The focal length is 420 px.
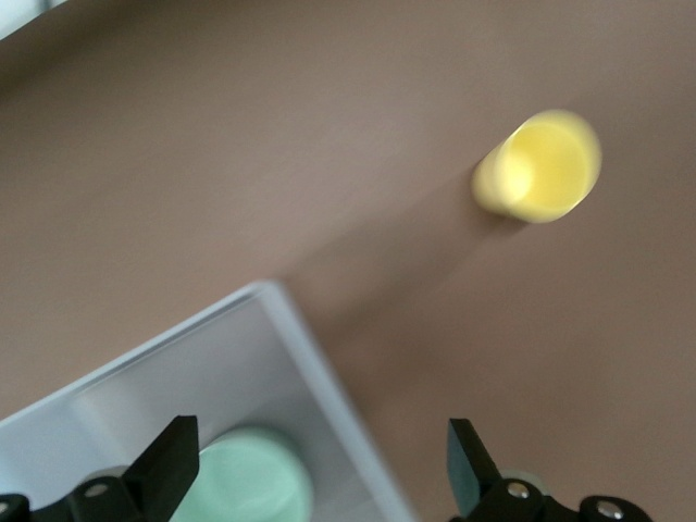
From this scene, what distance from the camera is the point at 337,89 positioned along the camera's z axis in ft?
1.235

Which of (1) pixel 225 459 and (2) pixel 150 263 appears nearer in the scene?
(2) pixel 150 263

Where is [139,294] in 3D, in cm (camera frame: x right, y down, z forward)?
(-19.5, 2.6, 38.7)

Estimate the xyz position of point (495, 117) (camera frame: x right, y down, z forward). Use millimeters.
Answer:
(133, -137, 389)

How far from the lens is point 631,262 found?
41.6cm

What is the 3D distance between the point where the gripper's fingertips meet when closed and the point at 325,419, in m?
0.267

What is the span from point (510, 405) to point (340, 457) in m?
0.180

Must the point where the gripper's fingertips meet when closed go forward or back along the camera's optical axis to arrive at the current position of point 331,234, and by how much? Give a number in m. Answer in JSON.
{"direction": "forward", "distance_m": 0.228}

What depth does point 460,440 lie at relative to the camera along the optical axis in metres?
0.130

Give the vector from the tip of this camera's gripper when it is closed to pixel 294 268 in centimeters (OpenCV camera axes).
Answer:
(-4.3, -6.0, 22.9)

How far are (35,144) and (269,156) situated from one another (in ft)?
0.666

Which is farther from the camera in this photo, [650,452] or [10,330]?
[650,452]

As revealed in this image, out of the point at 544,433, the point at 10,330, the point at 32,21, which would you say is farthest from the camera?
the point at 544,433

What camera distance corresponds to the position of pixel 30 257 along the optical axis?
377 mm

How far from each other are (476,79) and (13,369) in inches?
19.86

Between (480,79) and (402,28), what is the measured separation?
0.274 feet

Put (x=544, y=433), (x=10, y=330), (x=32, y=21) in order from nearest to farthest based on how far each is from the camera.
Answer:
(x=32, y=21), (x=10, y=330), (x=544, y=433)

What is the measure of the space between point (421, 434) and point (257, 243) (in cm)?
25.0

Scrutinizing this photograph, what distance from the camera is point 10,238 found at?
1.227 ft

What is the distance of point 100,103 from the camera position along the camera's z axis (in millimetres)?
365

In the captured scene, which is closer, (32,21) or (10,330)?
(32,21)

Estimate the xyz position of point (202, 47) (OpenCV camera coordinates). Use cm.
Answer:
(-13.0, -19.1, 36.5)

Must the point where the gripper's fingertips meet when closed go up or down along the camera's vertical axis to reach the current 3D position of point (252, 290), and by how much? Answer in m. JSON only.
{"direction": "up", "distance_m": 0.039}

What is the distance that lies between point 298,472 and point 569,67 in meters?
0.466

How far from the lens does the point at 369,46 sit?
37.4cm

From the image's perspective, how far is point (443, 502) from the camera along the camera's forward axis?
435 millimetres

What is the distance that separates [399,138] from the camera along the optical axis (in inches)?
15.17
